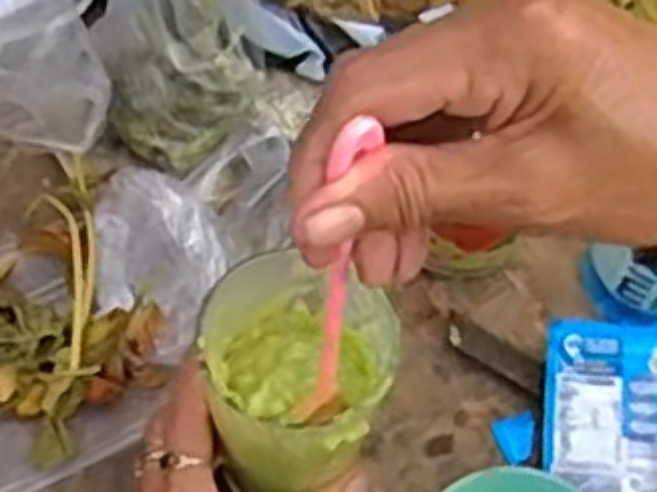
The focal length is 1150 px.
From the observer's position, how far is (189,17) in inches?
20.99

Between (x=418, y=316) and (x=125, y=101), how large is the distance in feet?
0.579

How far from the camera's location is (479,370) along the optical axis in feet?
1.739

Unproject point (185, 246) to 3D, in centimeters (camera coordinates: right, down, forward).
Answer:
(-6.3, 0.0, 50.8)

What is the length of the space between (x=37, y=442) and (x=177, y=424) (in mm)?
96

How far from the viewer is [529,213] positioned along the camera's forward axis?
27.4 centimetres

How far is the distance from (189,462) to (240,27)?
0.735 feet

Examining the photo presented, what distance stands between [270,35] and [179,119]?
2.35 inches

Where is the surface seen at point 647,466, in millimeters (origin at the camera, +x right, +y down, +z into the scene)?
(139, 96, 502)

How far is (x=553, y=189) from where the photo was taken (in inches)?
10.67

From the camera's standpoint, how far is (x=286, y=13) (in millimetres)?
557

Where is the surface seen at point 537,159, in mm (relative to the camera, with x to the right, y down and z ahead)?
(49, -20, 270)

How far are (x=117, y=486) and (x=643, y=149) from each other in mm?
309

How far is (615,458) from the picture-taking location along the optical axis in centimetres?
50.4

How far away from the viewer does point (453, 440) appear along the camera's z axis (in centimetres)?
51.4

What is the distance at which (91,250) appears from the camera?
1.751 feet

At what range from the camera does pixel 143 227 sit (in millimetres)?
532
